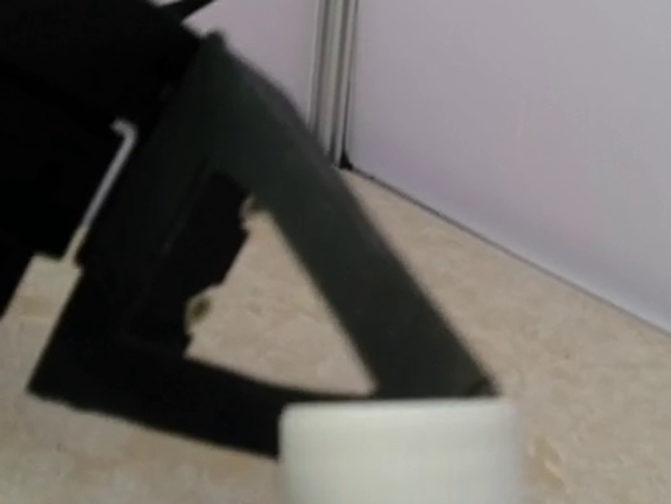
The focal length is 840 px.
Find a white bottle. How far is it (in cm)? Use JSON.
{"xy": [405, 491], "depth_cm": 7.4}
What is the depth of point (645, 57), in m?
0.69
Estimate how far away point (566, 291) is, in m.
0.73
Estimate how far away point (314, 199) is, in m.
0.12
